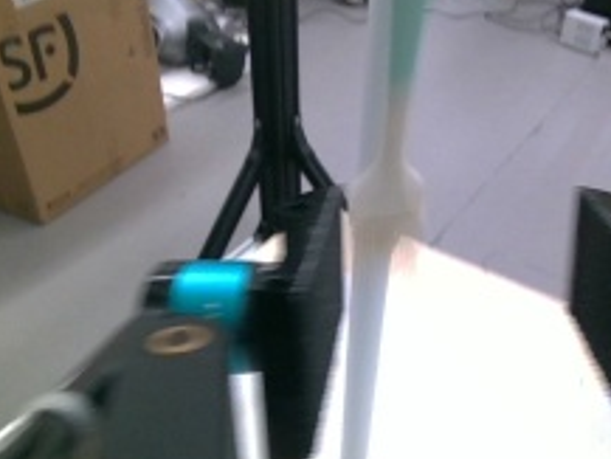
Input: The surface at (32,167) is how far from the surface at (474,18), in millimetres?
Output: Around 2548 mm, point to point.
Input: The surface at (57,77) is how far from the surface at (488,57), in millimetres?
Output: Around 2000 mm, point to point.
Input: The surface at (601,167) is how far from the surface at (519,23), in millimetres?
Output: Around 1547 mm, point to point.
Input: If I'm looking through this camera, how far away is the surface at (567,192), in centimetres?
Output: 192.6 cm from the camera.
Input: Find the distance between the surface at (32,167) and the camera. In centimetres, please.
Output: That's 164.4 cm.
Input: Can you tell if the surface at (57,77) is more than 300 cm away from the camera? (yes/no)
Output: No
